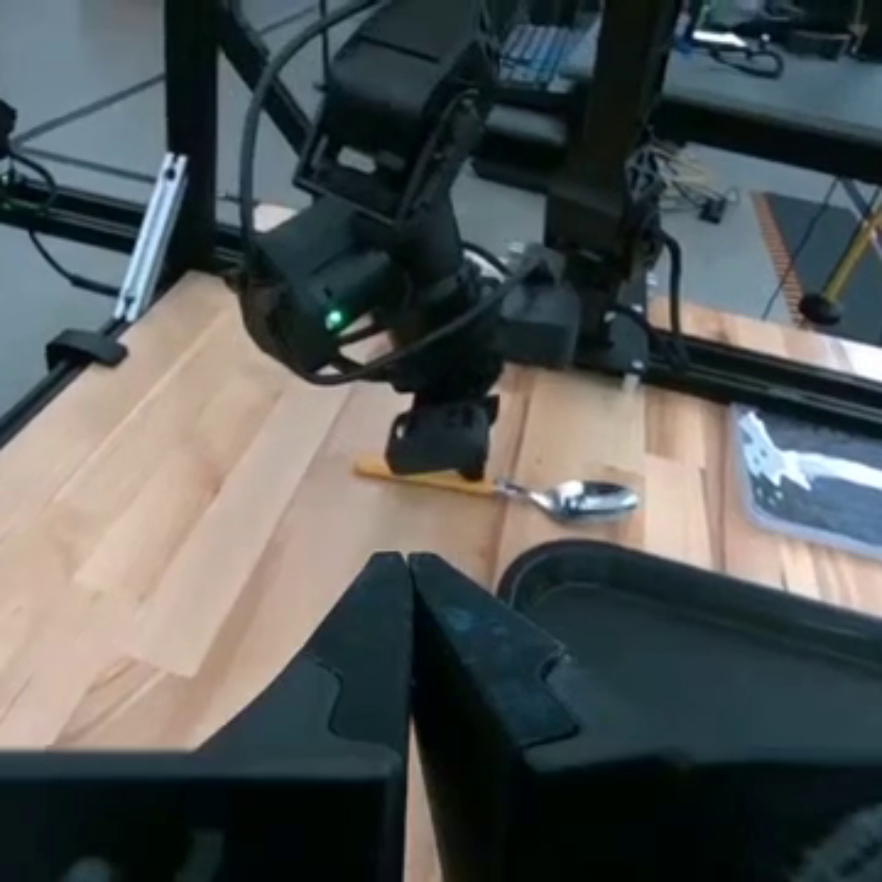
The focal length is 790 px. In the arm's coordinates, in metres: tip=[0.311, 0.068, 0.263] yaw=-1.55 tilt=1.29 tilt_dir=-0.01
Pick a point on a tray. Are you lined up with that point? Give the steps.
Tray: at (748, 665)
Spot straight below the gripper: below the image
Error right in the image ≈ 0.272 m
Error up in the image ≈ 0.224 m
Image right, in the arm's axes = (cos(yaw), sin(yaw)) = (cos(-1.55), sin(-1.55)) = (0.021, -1.000)
Image up, in the arm's axes = (-sin(yaw), cos(yaw)) = (1.000, 0.021)
Move = error right · image right + error up · image up = 0.272 · (0.021, -1.000) + 0.224 · (1.000, 0.021) = (0.230, -0.267) m
New position = tip + move = (0.311, 0.068) + (0.230, -0.267) = (0.541, -0.199) m
Distance to move = √(0.230² + (-0.267)²) = 0.352 m
Lined up (within 0.02 m)? 0.352 ≥ 0.02, so no
